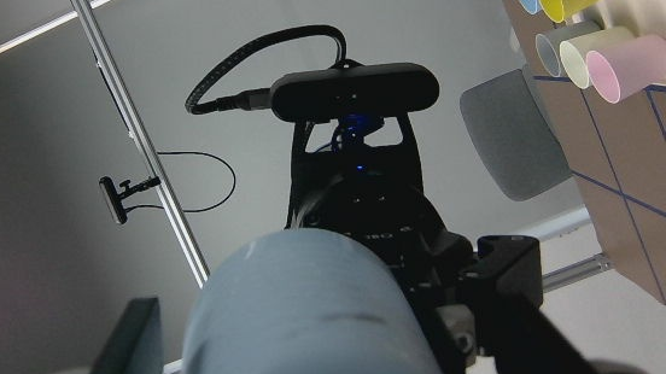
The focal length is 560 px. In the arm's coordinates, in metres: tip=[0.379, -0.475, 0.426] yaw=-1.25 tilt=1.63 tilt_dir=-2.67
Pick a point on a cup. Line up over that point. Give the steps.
Cup: pixel (304, 311)
Where the gripper would land: right of the picture
Offset right in the picture ≈ -0.021 m
Offset up in the picture ≈ 0.030 m
Picture right, in the arm's axes = (cos(yaw), sin(yaw)) = (cos(-1.25), sin(-1.25)) = (0.315, -0.949)
Picture up, in the arm's axes = (-sin(yaw), cos(yaw)) = (0.949, 0.315)
Move = offset right · picture right + offset up · picture up = -0.021 · (0.315, -0.949) + 0.030 · (0.949, 0.315) = (0.022, 0.029) m
Goal = tip + move = (0.379, -0.475) + (0.022, 0.029) = (0.401, -0.446) m
Length of the move = √(0.022² + 0.029²) = 0.036 m
Lined up to begin with (within 0.02 m)? 0.036 ≥ 0.02, so no
